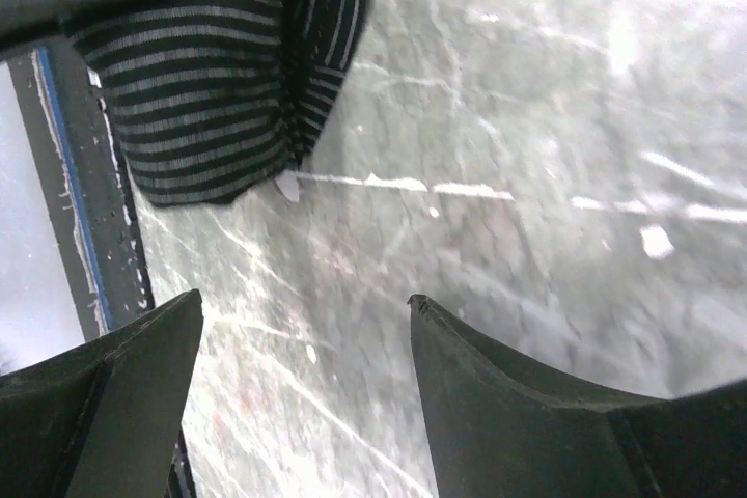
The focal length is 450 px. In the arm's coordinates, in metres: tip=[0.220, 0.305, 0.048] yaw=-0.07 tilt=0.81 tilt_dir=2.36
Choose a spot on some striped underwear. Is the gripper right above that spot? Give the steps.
Striped underwear: pixel (222, 72)
Where the gripper would land: (364, 267)
Gap right in the picture ≈ -0.026 m
Gap up in the picture ≈ 0.071 m
Picture right, in the arm's axes = (cos(yaw), sin(yaw)) = (cos(-0.07), sin(-0.07)) = (0.998, -0.070)
Picture up, in the arm's axes = (-sin(yaw), cos(yaw)) = (0.070, 0.998)
Move = gap right × picture right + gap up × picture up = -0.026 × (0.998, -0.070) + 0.071 × (0.070, 0.998) = (-0.021, 0.073) m
New position = tip + move = (0.220, 0.305) + (-0.021, 0.073) = (0.199, 0.378) m
Distance to move = √((-0.021)² + 0.073²) = 0.076 m
Lined up (within 0.02 m)? 0.076 ≥ 0.02, so no
